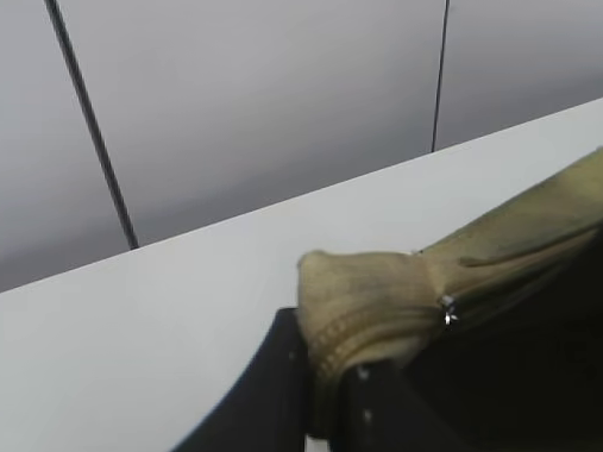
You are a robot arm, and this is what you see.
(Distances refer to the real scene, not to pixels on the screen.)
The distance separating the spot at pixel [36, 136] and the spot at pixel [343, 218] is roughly 26.0 centimeters.
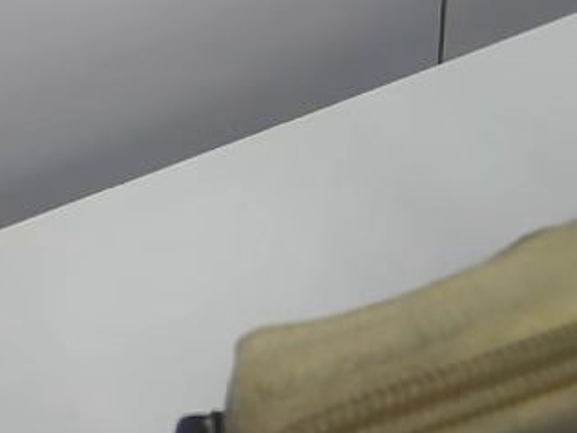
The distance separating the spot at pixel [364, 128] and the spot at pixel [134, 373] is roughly 19.9 centimeters.
